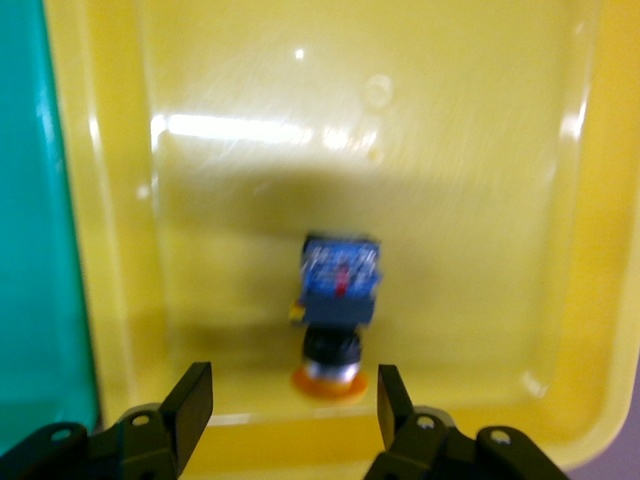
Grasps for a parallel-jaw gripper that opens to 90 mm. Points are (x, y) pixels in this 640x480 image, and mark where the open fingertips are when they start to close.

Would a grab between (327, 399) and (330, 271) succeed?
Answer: No

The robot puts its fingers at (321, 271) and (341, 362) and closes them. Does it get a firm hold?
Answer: No

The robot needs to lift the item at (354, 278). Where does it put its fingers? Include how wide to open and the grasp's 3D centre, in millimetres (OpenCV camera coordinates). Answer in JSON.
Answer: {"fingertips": [[268, 315], [385, 313]], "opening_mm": 61, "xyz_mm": [3, 37, 199]}

